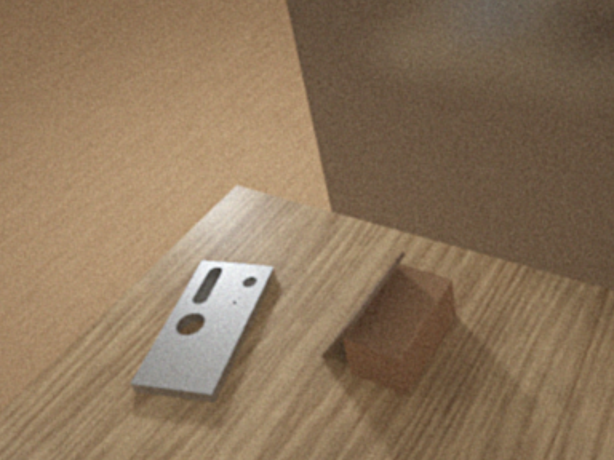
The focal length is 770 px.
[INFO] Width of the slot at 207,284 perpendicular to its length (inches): 1
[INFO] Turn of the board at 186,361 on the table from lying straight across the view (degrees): 72
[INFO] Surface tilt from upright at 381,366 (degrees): 0
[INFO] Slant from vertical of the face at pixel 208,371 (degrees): 90
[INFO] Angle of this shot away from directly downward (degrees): 50
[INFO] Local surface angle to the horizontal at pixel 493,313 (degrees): 0
